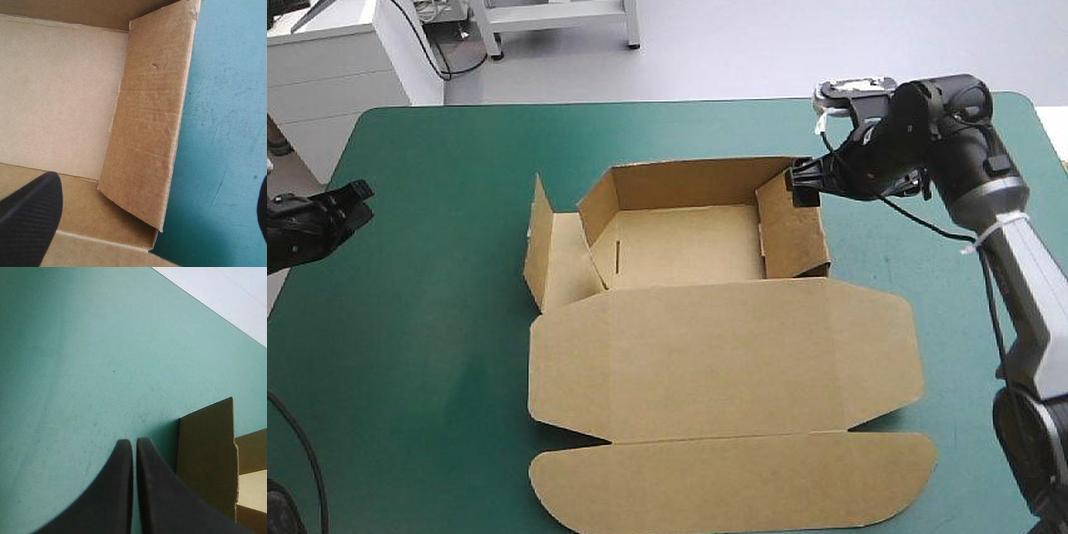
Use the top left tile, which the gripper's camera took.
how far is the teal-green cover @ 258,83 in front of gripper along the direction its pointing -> 0.199m.
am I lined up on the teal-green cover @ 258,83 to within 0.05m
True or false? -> False.
